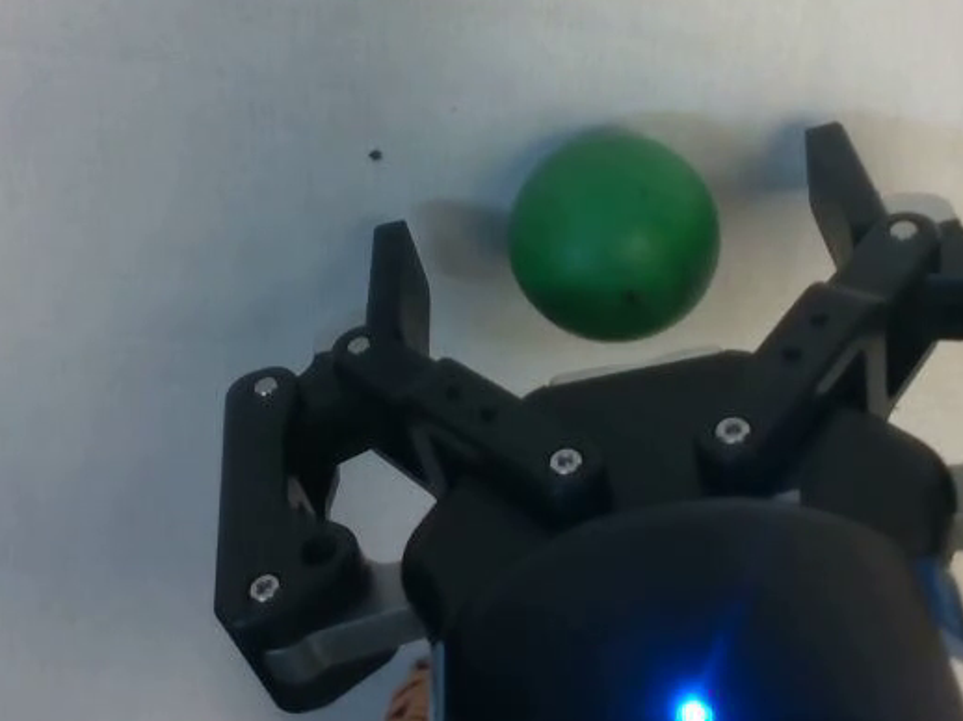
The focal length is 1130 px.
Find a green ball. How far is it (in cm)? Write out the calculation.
Location: (612, 229)
Endpoints: (540, 311), (687, 164)
Size in the image = √((687 − 540)² + (311 − 164)²) = 208 px
Real size ≈ 4.1 cm
Depth = focal length × real size / size in the image = 1130 × 4.1 / 208 = 22.3 cm
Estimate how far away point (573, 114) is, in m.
0.24
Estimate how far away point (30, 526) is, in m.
0.34
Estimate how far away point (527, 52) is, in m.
0.23
